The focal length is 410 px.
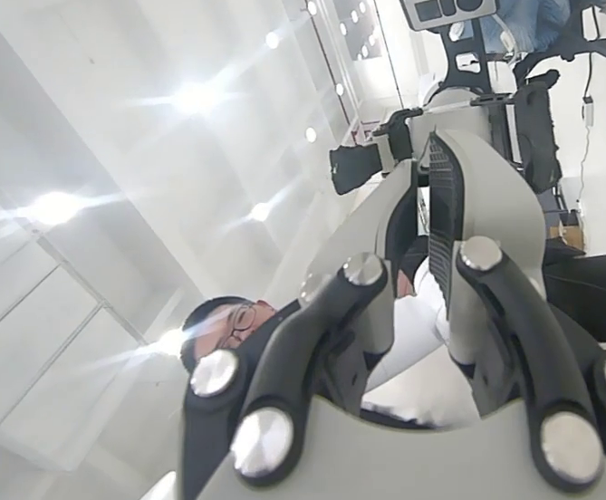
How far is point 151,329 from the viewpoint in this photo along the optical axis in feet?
18.351

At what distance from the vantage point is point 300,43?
644.1 centimetres

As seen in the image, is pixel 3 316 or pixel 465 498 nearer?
pixel 465 498

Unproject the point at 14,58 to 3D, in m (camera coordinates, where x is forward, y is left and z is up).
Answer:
(4.298, 2.543, 1.824)

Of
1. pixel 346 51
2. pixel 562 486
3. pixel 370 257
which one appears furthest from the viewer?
pixel 346 51

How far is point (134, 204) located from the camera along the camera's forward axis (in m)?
4.990

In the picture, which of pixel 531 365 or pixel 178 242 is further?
pixel 178 242

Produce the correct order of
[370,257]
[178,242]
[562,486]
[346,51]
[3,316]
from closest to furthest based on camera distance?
[562,486], [370,257], [3,316], [178,242], [346,51]

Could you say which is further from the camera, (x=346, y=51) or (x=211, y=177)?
(x=346, y=51)

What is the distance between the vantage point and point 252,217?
6.020 metres

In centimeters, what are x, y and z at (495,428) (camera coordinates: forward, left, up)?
(6.3, -3.0, -2.7)

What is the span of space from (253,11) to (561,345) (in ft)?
22.532

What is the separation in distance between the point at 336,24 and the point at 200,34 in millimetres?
2441

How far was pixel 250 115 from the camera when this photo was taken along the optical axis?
5977 millimetres

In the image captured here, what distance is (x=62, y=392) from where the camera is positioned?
5077 mm

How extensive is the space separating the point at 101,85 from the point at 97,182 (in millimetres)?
1013

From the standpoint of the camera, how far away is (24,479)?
501.6 centimetres

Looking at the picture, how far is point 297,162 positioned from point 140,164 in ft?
7.626

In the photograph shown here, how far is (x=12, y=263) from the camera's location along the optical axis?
15.588 feet

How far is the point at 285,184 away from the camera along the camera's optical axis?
21.280ft

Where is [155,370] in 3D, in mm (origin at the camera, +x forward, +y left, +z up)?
(5588, 1496, -1222)

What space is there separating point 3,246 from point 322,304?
208.66 inches

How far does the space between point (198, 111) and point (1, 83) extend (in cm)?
172.6
